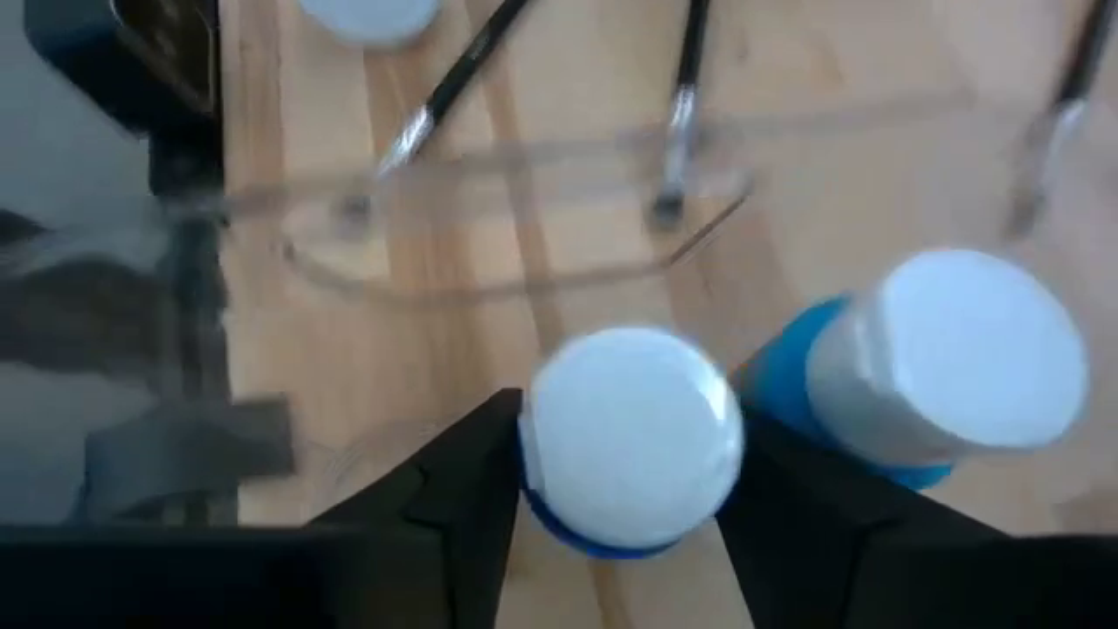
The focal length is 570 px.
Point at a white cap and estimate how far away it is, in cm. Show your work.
Position in the image: (631, 421)
Edges: (521, 437), (743, 437)
Size in pixels = 743 - 521 = 222 px
Real size ≈ 2.9 cm
Distance = focal length · real size / size in pixels = 570 · 2.9 / 222 = 7.4 cm
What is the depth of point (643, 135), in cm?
20.5
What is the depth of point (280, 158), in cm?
20.3
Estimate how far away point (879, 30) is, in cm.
22.1
